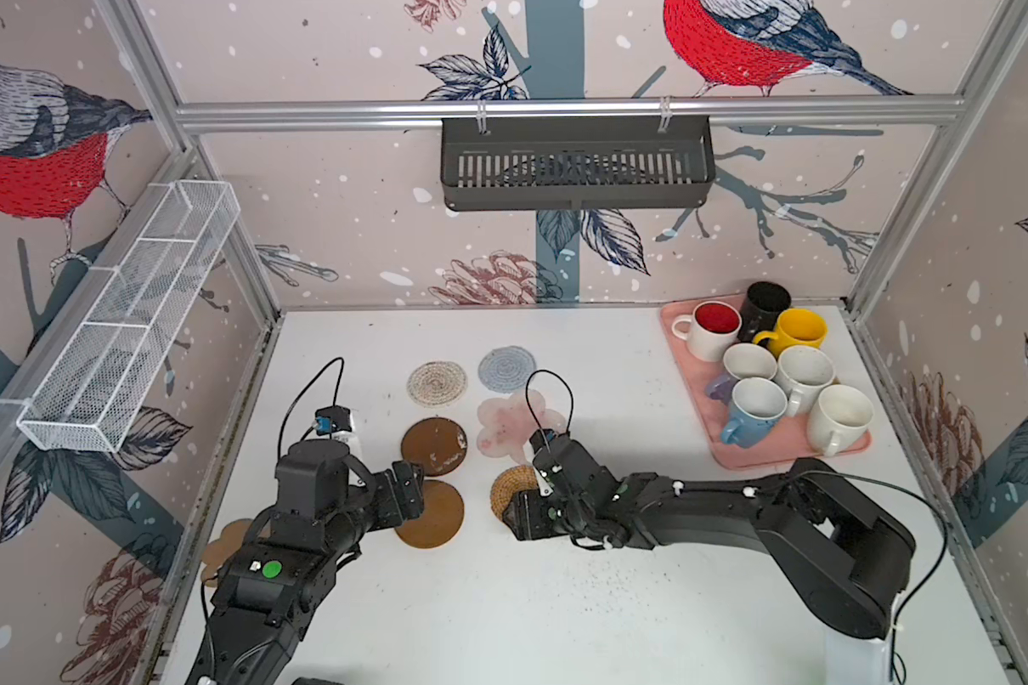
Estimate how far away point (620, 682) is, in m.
0.807
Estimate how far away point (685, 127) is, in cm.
94.6
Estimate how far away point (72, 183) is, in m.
0.773
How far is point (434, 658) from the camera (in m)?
0.841
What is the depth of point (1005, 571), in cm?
89.3
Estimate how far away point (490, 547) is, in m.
0.920
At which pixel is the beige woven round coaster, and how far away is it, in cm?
(435, 382), 111.0 cm
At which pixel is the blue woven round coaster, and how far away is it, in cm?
(505, 368), 112.6 cm
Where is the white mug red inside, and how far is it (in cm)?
(712, 325), 111.4 cm
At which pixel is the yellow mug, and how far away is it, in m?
(797, 326), 1.089 m
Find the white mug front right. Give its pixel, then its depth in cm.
(839, 415), 96.3 cm
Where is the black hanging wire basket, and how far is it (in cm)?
(513, 163), 108.5 cm
